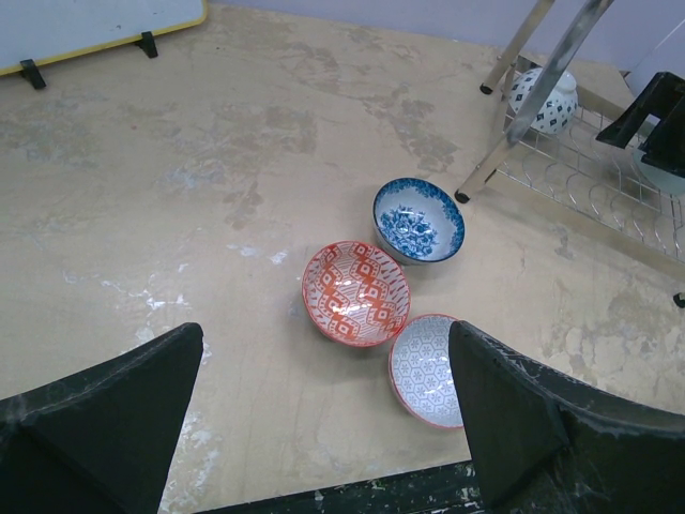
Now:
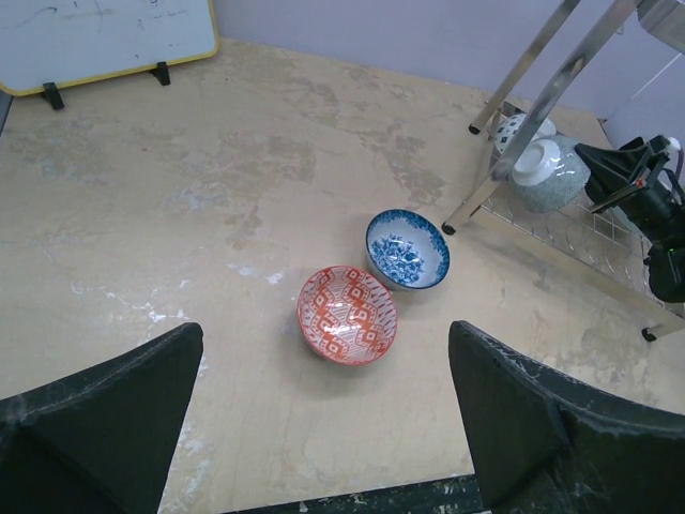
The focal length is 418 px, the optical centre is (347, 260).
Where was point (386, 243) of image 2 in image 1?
[396, 215]
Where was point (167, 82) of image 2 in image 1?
[154, 55]
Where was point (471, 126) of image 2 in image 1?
[483, 86]
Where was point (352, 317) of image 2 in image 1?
[362, 295]
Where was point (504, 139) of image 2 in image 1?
[519, 97]
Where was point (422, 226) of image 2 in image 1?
[433, 195]
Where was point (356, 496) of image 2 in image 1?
[374, 482]
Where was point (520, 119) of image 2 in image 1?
[536, 73]
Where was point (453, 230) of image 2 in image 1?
[467, 198]
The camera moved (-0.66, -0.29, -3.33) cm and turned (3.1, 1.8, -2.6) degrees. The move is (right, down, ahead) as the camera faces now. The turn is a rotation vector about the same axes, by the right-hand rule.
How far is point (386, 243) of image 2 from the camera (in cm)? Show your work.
Same point in image 1: (396, 215)
Lens distortion: small
With the camera's turn undone = (396, 215) rotated by (-3.1, -1.8, 2.6) degrees = (384, 240)
Shift in y = 240 - 243 = -3 px, too small to triangulate
Depth by eye: about 58.4 cm
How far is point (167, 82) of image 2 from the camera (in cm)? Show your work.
Same point in image 1: (154, 55)
Lens distortion: small
With the camera's turn undone = (154, 55) rotated by (-3.1, -1.8, 2.6) degrees = (152, 71)
Shift in x = 152 - 167 = -15 px
Pixels from centre = 152 - 347 = -195 px
Depth = (focal length * move right - pixels from centre * move ahead) / shift = (418 * (-0.66) - (-195) * (-3.33)) / (-15) = (-275.88 - 649.35) / (-15) = -925.23 / (-15) = 61.7 cm
